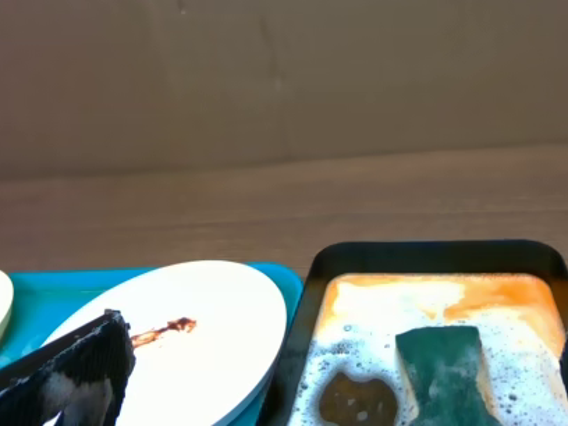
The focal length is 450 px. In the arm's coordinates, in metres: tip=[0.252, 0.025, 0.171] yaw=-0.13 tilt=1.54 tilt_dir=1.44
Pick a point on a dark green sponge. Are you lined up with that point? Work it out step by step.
Dark green sponge: pixel (439, 350)
Going straight down, the gripper lands: below the image
Error right in the image ~ 0.038 m
Error up in the image ~ 0.130 m
Image right, in the arm's axes = (cos(yaw), sin(yaw)) = (cos(-0.13), sin(-0.13)) = (0.992, -0.130)
Image up, in the arm's axes = (-sin(yaw), cos(yaw)) = (0.130, 0.992)
Move = error right * image right + error up * image up = 0.038 * (0.992, -0.130) + 0.130 * (0.130, 0.992) = (0.055, 0.124) m
Target = tip + move = (0.252, 0.025) + (0.055, 0.124) = (0.307, 0.149) m
Distance to move = sqrt(0.055**2 + 0.124**2) = 0.136 m
Lined up (within 0.02 m)? 0.136 >= 0.02, so no
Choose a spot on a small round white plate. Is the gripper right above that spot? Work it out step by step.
Small round white plate: pixel (203, 365)
Going straight down, the gripper lands: below the image
Error right in the image ~ -0.127 m
Error up in the image ~ 0.160 m
Image right, in the arm's axes = (cos(yaw), sin(yaw)) = (cos(-0.13), sin(-0.13)) = (0.992, -0.130)
Image up, in the arm's axes = (-sin(yaw), cos(yaw)) = (0.130, 0.992)
Move = error right * image right + error up * image up = -0.127 * (0.992, -0.130) + 0.160 * (0.130, 0.992) = (-0.105, 0.175) m
Target = tip + move = (0.252, 0.025) + (-0.105, 0.175) = (0.147, 0.200) m
Distance to move = sqrt((-0.105)**2 + 0.175**2) = 0.204 m
Lined up (within 0.02 m)? 0.204 >= 0.02, so no
